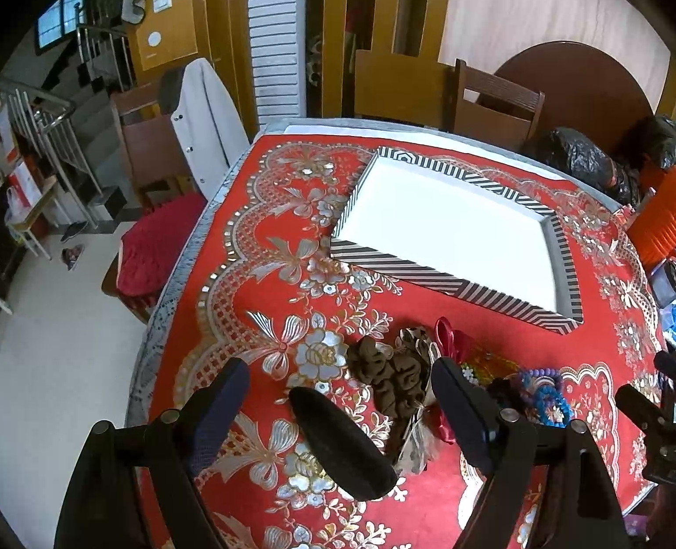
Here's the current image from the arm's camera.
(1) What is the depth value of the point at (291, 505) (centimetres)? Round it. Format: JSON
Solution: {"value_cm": 16}
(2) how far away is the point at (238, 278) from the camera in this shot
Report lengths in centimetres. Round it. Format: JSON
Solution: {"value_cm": 28}
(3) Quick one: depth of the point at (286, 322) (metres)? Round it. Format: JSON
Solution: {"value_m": 0.26}
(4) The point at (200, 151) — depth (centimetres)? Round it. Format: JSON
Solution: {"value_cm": 72}
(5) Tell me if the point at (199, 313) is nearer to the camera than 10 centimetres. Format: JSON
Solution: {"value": false}
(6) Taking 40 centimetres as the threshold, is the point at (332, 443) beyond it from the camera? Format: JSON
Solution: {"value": false}
